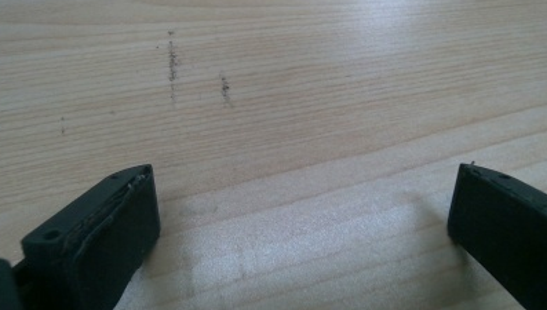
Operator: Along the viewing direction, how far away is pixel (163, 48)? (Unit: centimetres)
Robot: About 13.5 centimetres.
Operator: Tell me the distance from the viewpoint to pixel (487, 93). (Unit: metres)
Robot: About 0.121 metres.
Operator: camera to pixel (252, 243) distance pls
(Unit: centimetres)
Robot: About 9.6 centimetres.
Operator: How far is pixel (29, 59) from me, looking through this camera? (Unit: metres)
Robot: About 0.133 metres.
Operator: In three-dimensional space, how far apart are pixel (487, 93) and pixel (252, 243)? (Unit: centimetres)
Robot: About 11.1 centimetres.
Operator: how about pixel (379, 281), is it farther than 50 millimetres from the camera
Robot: Yes.
